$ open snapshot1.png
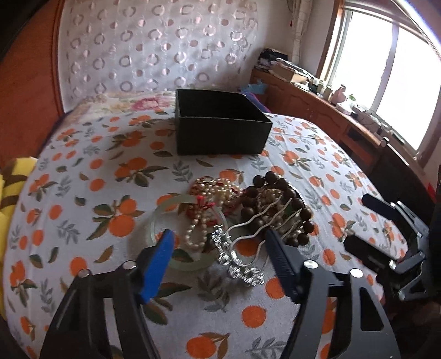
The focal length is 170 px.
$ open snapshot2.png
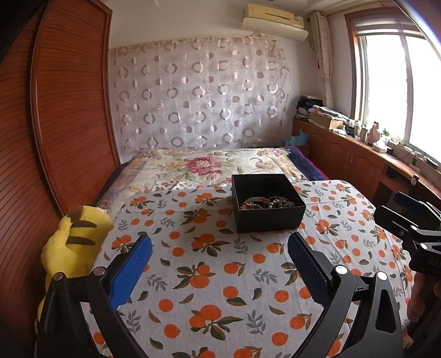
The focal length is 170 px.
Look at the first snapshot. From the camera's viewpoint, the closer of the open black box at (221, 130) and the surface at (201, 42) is the open black box at (221, 130).
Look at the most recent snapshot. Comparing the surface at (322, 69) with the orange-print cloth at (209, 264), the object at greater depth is the surface at (322, 69).
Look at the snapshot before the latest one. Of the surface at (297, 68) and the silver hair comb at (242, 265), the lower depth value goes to the silver hair comb at (242, 265).
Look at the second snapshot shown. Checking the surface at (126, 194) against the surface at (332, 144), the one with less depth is the surface at (126, 194).
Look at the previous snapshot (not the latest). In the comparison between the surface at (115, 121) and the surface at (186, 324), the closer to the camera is the surface at (186, 324).
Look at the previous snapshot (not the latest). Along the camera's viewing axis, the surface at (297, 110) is 1418 mm out.
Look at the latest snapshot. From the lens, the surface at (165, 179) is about 1046 mm away.
